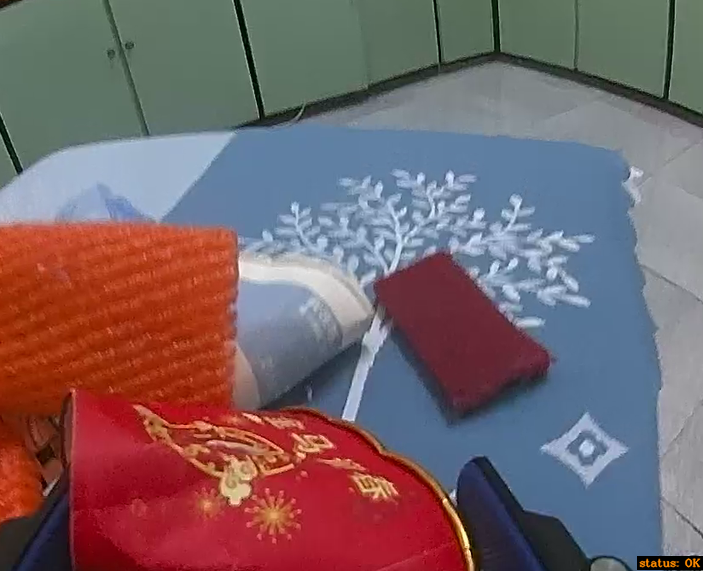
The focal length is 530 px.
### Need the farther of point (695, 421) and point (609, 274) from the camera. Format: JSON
{"estimate": "point (695, 421)"}

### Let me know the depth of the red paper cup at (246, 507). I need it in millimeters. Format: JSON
{"estimate_mm": 89}

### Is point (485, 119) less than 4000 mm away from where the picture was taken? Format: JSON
{"estimate": true}

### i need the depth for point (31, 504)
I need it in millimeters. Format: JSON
{"estimate_mm": 125}

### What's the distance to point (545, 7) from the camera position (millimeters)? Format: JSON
{"estimate_mm": 2052}

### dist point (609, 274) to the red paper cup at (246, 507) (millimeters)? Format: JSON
{"estimate_mm": 235}

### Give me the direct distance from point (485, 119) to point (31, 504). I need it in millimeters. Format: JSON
{"estimate_mm": 1893}

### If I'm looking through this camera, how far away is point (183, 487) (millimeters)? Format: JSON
{"estimate_mm": 88}

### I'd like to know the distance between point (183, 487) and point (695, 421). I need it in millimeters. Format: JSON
{"estimate_mm": 920}

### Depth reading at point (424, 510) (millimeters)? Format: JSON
{"estimate_mm": 100}

